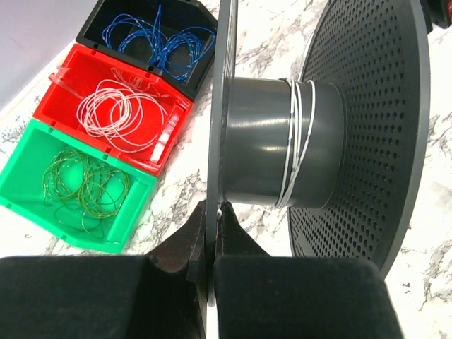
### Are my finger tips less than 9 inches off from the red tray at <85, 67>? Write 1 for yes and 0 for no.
0

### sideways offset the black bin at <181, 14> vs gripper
left by 2.5 inches

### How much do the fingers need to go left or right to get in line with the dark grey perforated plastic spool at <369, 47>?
right by 2.8 inches

